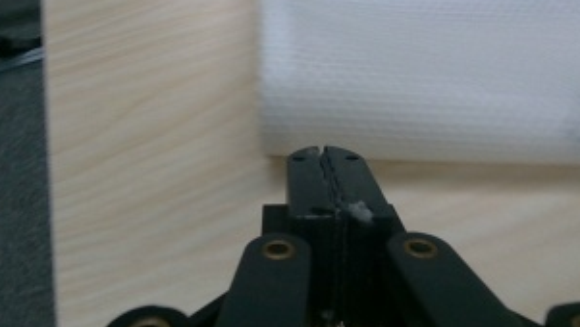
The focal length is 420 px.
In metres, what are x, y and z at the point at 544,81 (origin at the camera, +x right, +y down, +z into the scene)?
(0.116, -0.037, 0.189)

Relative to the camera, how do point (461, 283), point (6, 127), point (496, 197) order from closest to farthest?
1. point (461, 283)
2. point (496, 197)
3. point (6, 127)

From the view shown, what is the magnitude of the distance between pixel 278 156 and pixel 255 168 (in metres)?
0.011

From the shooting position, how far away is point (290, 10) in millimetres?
218

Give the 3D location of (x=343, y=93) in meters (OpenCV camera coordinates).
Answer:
(0.021, -0.028, 0.165)

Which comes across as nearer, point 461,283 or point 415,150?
point 461,283

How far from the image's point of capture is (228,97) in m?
0.199

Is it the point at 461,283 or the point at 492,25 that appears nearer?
the point at 461,283

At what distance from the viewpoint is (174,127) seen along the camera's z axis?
194 mm

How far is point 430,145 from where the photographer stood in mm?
166

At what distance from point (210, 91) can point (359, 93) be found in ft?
0.249

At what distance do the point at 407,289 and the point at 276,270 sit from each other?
0.82 inches

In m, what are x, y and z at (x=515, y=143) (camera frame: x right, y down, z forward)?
(0.088, -0.008, 0.163)

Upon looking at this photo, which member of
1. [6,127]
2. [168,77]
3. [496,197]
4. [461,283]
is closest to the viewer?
[461,283]

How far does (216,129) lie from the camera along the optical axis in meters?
0.191

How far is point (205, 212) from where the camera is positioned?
17.2cm

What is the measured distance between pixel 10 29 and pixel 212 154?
1.403 metres

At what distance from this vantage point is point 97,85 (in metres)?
0.209

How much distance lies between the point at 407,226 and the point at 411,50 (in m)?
0.091

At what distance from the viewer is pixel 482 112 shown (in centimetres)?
16.1

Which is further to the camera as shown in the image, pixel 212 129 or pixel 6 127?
pixel 6 127

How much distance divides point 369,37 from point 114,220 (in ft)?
0.481

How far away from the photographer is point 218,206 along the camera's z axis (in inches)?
6.80
